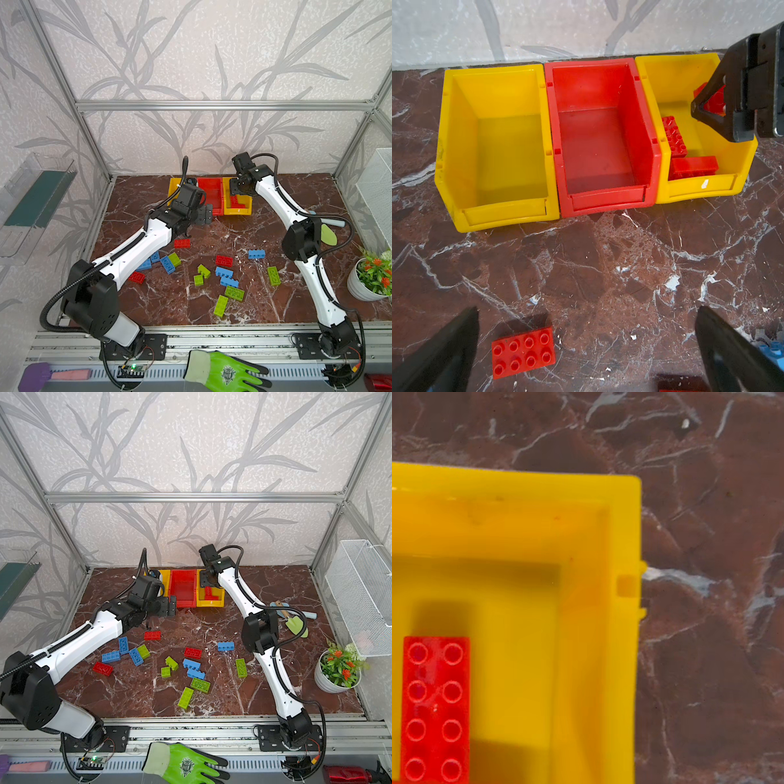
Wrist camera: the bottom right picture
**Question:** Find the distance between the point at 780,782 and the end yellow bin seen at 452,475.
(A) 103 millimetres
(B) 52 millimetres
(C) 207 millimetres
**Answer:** C

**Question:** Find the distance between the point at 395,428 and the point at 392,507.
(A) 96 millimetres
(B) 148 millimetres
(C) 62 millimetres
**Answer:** A

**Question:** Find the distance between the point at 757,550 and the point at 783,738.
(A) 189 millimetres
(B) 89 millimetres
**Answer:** B

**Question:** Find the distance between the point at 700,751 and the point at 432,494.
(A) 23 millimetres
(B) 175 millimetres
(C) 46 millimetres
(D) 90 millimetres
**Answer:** B

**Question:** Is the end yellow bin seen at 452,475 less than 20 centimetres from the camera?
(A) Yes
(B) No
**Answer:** A

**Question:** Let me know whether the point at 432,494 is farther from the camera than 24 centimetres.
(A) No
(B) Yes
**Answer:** A

